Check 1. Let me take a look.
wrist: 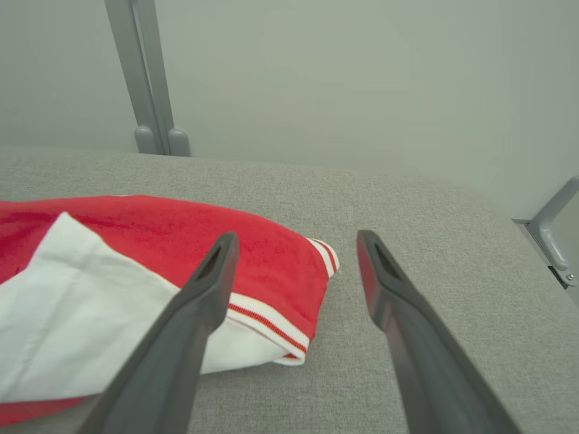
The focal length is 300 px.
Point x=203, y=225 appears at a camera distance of 197 mm.
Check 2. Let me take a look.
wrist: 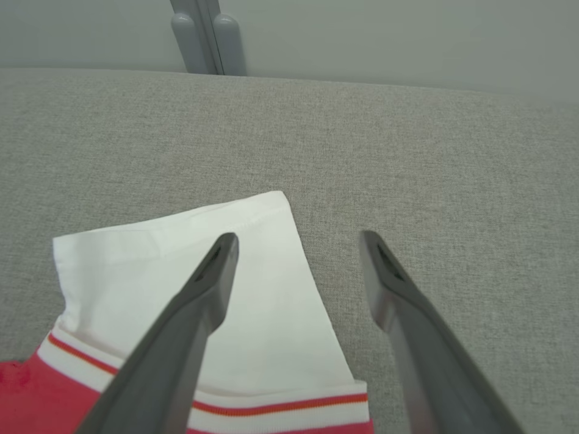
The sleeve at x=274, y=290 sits 165 mm from the camera.
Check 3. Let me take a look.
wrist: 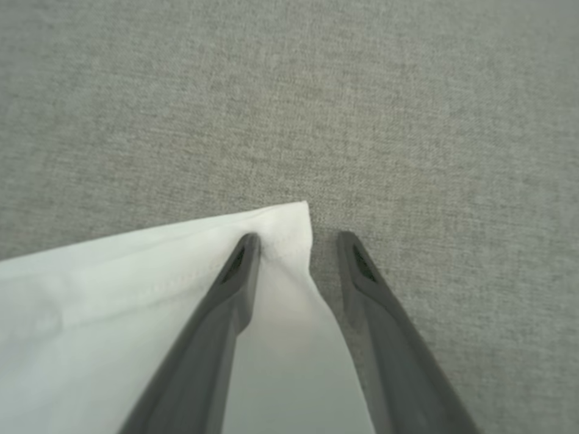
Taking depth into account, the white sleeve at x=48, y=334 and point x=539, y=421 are 153 mm apart.
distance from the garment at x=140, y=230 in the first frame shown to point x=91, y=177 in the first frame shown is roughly 171 mm
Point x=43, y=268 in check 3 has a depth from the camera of 86 mm.
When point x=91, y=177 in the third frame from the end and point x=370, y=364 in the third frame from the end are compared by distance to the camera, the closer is point x=370, y=364 in the third frame from the end.
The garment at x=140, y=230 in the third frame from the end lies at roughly 186 mm from the camera.
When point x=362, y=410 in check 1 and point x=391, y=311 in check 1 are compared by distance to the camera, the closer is point x=391, y=311 in check 1.
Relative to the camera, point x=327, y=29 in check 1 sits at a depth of 492 mm.
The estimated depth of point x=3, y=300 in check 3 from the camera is 84 mm.
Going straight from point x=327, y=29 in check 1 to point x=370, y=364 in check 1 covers 500 mm.
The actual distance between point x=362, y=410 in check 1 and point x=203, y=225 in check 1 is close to 153 mm.
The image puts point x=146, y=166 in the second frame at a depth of 198 mm.
